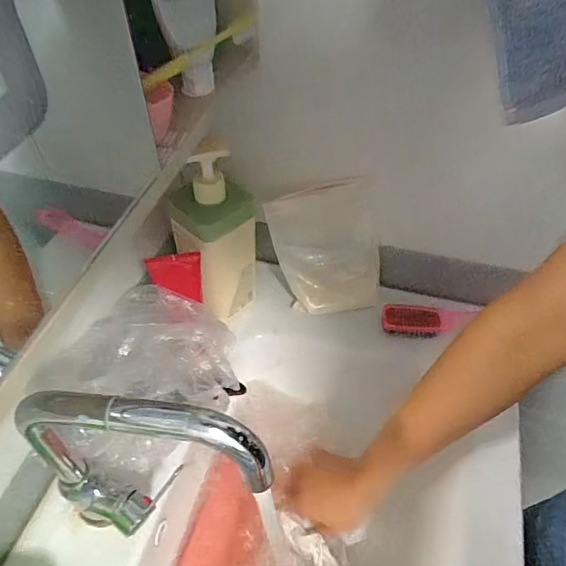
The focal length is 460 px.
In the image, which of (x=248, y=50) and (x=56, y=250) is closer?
(x=248, y=50)

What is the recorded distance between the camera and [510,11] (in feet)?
1.097

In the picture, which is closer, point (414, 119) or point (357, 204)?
point (414, 119)

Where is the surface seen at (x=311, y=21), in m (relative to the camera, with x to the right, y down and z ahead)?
(0.021, -0.200, 0.376)

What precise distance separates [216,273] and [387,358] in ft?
0.835

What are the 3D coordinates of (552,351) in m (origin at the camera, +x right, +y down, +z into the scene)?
(0.203, 0.053, 0.353)

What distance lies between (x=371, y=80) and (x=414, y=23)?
0.057m

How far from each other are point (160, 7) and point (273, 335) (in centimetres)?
38.8

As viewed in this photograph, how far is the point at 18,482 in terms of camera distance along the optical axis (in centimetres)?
41.8

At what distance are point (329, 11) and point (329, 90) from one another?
80mm

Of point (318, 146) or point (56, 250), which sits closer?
point (318, 146)

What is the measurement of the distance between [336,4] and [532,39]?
0.139 metres

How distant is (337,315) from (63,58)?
477 mm

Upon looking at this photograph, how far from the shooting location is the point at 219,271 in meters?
0.545

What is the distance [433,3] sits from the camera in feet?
1.305

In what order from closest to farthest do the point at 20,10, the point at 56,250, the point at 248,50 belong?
the point at 248,50 → the point at 20,10 → the point at 56,250

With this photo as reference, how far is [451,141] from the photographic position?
0.516 metres

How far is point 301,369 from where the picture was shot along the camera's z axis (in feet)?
2.030

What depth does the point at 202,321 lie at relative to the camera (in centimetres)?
48.1

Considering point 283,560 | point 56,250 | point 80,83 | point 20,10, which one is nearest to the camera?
point 283,560

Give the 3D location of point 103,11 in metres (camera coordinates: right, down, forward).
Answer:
(-0.194, -0.288, 0.508)

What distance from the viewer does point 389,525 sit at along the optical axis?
1.693ft

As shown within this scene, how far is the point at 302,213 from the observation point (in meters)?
0.576
